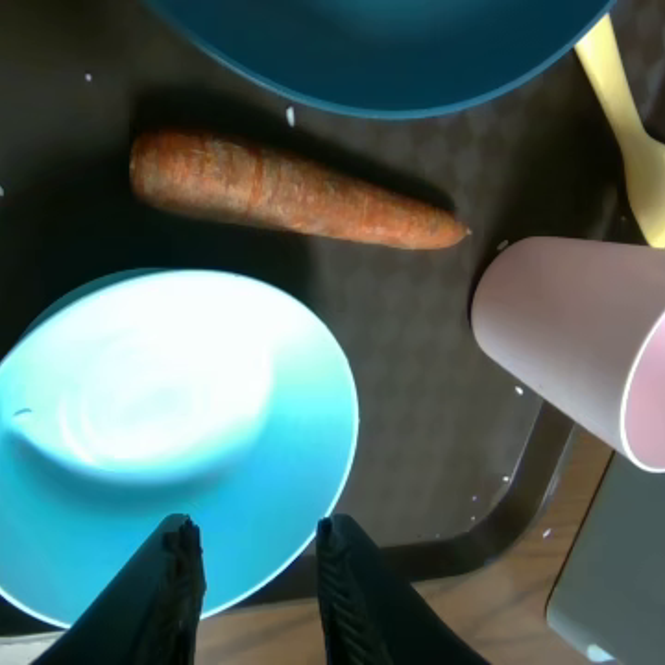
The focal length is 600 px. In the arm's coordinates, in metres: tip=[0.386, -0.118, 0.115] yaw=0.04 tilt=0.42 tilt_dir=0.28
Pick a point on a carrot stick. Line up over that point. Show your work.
Carrot stick: at (207, 176)
Where the gripper would land: (108, 325)
Offset right in the picture ≈ 0.028 m
Offset up in the picture ≈ 0.048 m
Picture right, in the arm's axes = (cos(yaw), sin(yaw)) = (cos(0.04), sin(0.04)) = (0.999, 0.040)
Picture up, in the arm's axes = (-sin(yaw), cos(yaw)) = (-0.040, 0.999)
Move = offset right * picture right + offset up * picture up = 0.028 * (0.999, 0.040) + 0.048 * (-0.040, 0.999) = (0.026, 0.049) m
New position = tip + move = (0.386, -0.118) + (0.026, 0.049) = (0.412, -0.069) m
Length of the move = sqrt(0.026^2 + 0.049^2) = 0.055 m
Lined up already (within 0.02 m)? 0.055 >= 0.02, so no
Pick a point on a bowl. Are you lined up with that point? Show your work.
Bowl: at (167, 405)
Where the gripper would land: (108, 325)
Offset right in the picture ≈ 0.020 m
Offset up in the picture ≈ -0.035 m
Picture right, in the arm's axes = (cos(yaw), sin(yaw)) = (cos(0.04), sin(0.04)) = (0.999, 0.040)
Picture up, in the arm's axes = (-sin(yaw), cos(yaw)) = (-0.040, 0.999)
Move = offset right * picture right + offset up * picture up = 0.020 * (0.999, 0.040) + (-0.035) * (-0.040, 0.999) = (0.021, -0.034) m
New position = tip + move = (0.386, -0.118) + (0.021, -0.034) = (0.407, -0.152) m
Length of the move = sqrt(0.021^2 + (-0.034)^2) = 0.040 m
Lined up (within 0.02 m)? 0.040 >= 0.02, so no
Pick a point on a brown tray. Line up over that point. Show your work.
Brown tray: at (28, 80)
Where the gripper would land: (108, 325)
Offset right in the picture ≈ -0.015 m
Offset up in the picture ≈ 0.073 m
Picture right, in the arm's axes = (cos(yaw), sin(yaw)) = (cos(0.04), sin(0.04)) = (0.999, 0.040)
Picture up, in the arm's axes = (-sin(yaw), cos(yaw)) = (-0.040, 0.999)
Move = offset right * picture right + offset up * picture up = -0.015 * (0.999, 0.040) + 0.073 * (-0.040, 0.999) = (-0.018, 0.072) m
New position = tip + move = (0.386, -0.118) + (-0.018, 0.072) = (0.368, -0.046) m
Length of the move = sqrt((-0.018)^2 + 0.072^2) = 0.074 m
Lined up already (within 0.02 m)? 0.074 >= 0.02, so no
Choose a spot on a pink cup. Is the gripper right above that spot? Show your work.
Pink cup: at (636, 329)
Where the gripper would land: (108, 325)
Offset right in the picture ≈ 0.145 m
Offset up in the picture ≈ 0.003 m
Picture right, in the arm's axes = (cos(yaw), sin(yaw)) = (cos(0.04), sin(0.04)) = (0.999, 0.040)
Picture up, in the arm's axes = (-sin(yaw), cos(yaw)) = (-0.040, 0.999)
Move = offset right * picture right + offset up * picture up = 0.145 * (0.999, 0.040) + 0.003 * (-0.040, 0.999) = (0.145, 0.009) m
New position = tip + move = (0.386, -0.118) + (0.145, 0.009) = (0.531, -0.109) m
Length of the move = sqrt(0.145^2 + 0.009^2) = 0.145 m
Lined up (within 0.02 m)? 0.145 >= 0.02, so no
